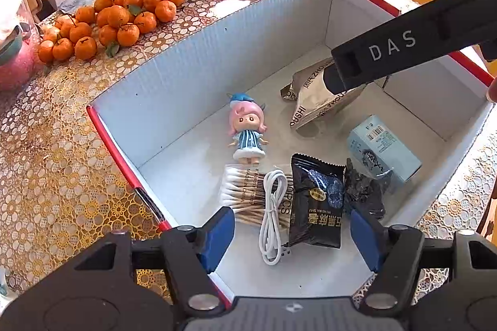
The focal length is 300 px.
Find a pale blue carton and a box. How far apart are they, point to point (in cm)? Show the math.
Pale blue carton: pixel (383, 146), depth ≈ 26.9 cm
Box: pixel (199, 74), depth ≈ 25.8 cm
Gap in the image plane ≈ 17.8 cm
Depth gap = 26.9 − 25.8 = 1.1 cm
Total distance = √(gap in the image plane² + depth gap²) = √(17.8² + 1.1²) = 17.8 cm
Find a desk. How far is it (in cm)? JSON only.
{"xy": [46, 155], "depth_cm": 27.5}
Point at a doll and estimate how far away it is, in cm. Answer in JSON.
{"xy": [247, 130], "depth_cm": 27.9}
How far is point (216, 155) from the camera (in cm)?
28.9
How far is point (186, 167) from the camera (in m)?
0.280
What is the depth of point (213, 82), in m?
0.278
